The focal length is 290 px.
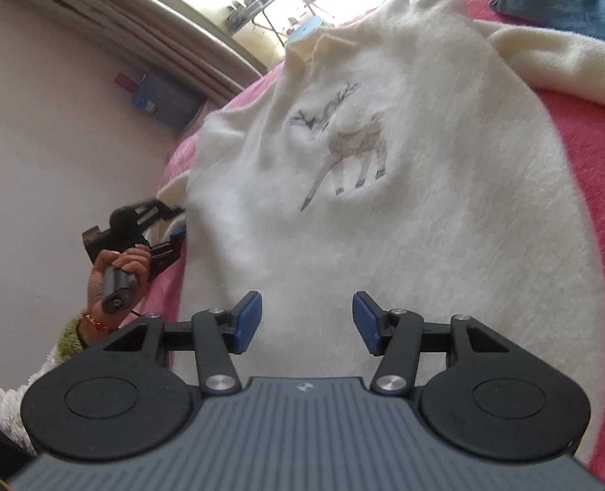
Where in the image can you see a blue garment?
(564, 11)

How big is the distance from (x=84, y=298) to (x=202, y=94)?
127.0 centimetres

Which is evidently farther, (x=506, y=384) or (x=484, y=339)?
(x=484, y=339)

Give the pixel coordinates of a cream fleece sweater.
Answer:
[378,208]

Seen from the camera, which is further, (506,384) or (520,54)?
(520,54)

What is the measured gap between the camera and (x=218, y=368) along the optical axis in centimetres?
6.4

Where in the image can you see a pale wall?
[48, 127]

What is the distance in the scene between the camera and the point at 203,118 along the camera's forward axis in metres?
1.474

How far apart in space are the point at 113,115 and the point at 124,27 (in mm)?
526

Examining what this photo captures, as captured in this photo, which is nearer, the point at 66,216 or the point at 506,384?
the point at 506,384

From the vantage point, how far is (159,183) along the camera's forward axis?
4.826 ft

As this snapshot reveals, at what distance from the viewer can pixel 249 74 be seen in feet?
4.777

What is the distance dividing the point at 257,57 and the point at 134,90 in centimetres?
89.0

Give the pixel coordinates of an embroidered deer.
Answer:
[347,146]

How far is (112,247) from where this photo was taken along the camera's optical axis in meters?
0.345

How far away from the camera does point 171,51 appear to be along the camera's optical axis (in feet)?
3.892

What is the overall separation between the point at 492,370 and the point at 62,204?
1548 millimetres

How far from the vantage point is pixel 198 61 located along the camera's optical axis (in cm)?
128.1

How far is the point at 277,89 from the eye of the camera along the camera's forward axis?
37.3cm

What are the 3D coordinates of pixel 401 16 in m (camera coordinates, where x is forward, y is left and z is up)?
(0.240, -0.113, 0.262)

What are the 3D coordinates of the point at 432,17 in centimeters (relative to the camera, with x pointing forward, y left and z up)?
(20.7, -13.4, 23.5)

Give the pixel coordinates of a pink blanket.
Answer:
[588, 155]
